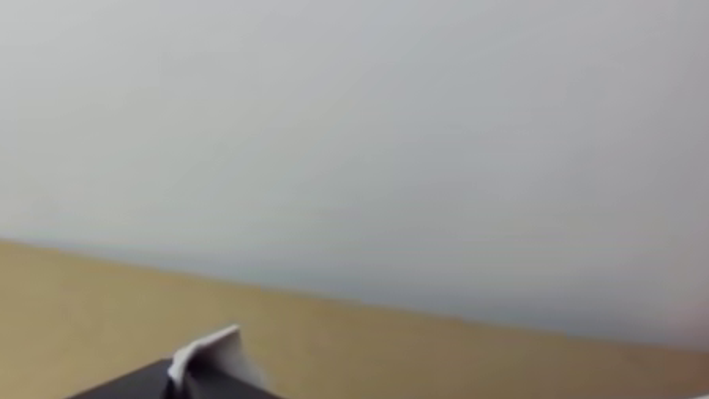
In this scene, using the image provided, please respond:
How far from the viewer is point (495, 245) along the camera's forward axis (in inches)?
25.62

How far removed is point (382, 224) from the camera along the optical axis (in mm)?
603

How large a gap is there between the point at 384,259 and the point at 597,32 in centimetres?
36.2

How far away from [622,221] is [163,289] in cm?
59.1

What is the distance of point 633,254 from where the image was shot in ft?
2.349

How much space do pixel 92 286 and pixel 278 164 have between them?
8.76 inches

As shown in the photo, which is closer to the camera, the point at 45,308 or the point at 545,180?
the point at 45,308

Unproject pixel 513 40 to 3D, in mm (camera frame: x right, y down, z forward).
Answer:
(175, -162, 539)

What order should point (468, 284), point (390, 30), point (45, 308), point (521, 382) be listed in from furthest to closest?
point (468, 284), point (521, 382), point (390, 30), point (45, 308)

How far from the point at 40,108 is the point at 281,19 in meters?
0.248

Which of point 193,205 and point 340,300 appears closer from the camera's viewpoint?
point 193,205

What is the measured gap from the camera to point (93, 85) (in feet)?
1.519

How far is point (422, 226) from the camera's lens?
614mm

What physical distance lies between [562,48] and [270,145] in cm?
33.9

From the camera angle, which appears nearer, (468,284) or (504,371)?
(504,371)

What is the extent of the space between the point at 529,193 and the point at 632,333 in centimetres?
37.5

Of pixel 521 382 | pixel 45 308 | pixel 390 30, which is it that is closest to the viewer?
pixel 45 308

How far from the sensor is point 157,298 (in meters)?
0.504

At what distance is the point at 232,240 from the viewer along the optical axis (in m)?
0.571

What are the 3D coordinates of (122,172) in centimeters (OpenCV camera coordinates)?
(-22.9, -2.8, 50.8)

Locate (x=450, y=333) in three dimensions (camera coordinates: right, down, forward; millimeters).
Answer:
(117, 150, 616)

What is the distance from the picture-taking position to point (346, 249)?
0.607m

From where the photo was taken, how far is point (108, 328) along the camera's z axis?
0.443m
